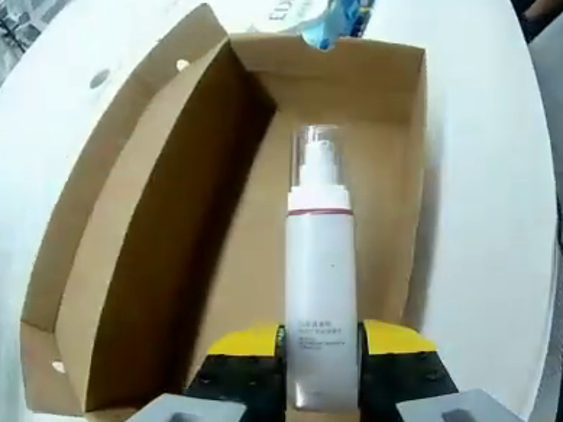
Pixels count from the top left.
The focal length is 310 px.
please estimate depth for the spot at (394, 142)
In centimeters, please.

24.8 cm.

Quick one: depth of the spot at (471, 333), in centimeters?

18.4 cm.

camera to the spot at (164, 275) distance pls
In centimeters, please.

20.0 cm.

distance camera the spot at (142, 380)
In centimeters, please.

17.7 cm.

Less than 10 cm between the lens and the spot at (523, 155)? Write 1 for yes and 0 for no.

0

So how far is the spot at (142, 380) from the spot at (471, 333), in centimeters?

24.1 cm.

